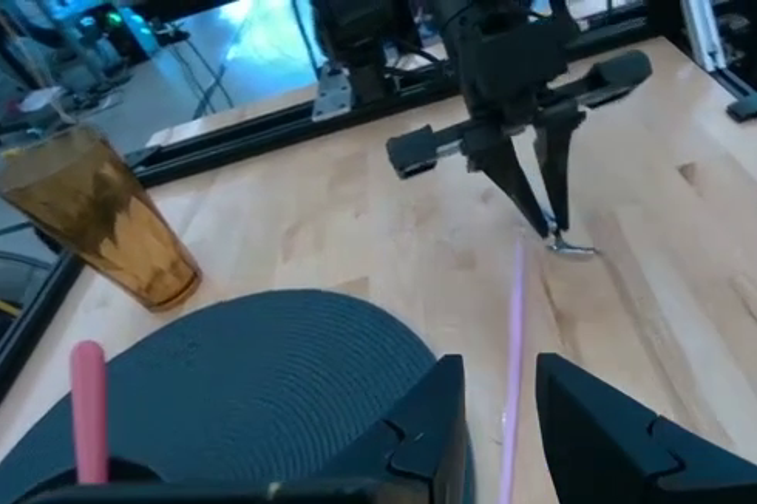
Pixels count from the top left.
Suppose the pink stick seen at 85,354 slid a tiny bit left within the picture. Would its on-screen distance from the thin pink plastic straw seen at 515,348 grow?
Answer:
Yes
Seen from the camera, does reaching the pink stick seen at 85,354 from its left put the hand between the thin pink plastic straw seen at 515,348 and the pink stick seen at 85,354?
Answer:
No
